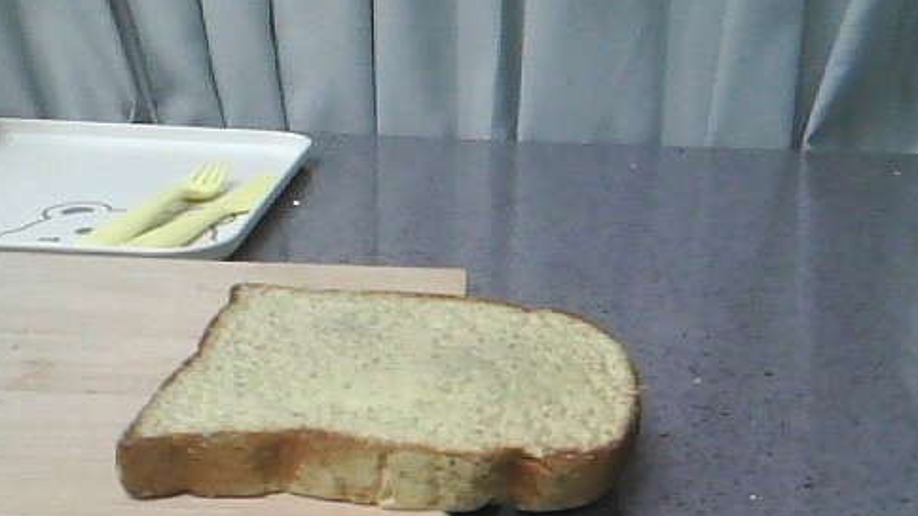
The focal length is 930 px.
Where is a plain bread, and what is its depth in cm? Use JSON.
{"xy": [403, 399], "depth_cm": 27.5}
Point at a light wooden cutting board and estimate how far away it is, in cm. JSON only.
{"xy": [23, 484], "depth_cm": 25.8}
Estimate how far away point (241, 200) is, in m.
0.544
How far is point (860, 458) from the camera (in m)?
0.318
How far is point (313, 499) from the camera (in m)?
0.259
